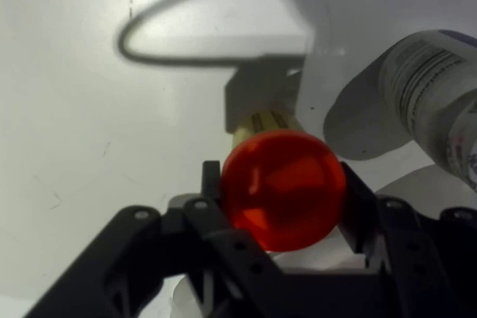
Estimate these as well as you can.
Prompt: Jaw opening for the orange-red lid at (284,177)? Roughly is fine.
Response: 5 cm.

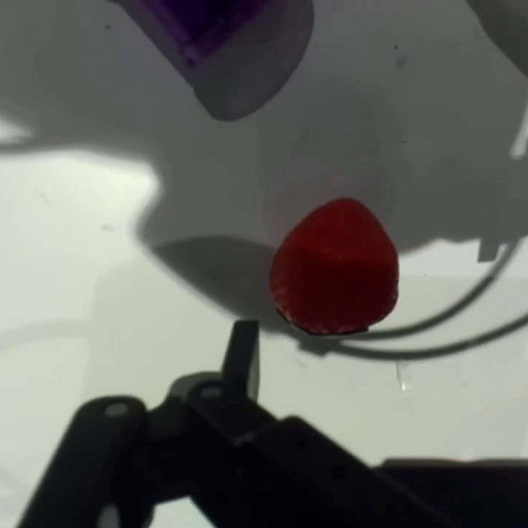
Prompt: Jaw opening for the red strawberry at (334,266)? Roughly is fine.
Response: 4 cm.

